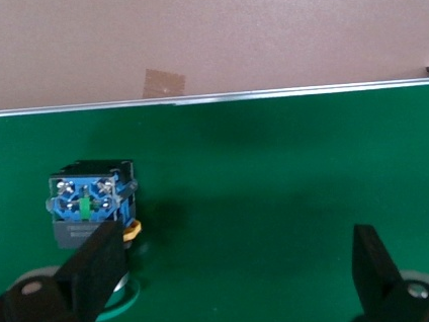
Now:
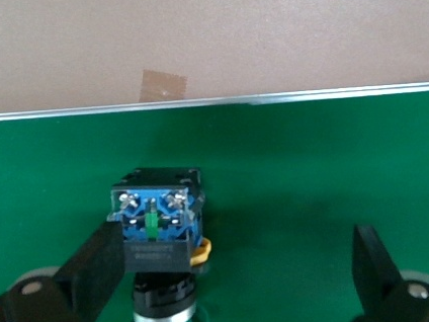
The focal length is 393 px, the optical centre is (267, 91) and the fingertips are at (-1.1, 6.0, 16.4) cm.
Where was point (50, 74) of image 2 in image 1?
[59, 73]
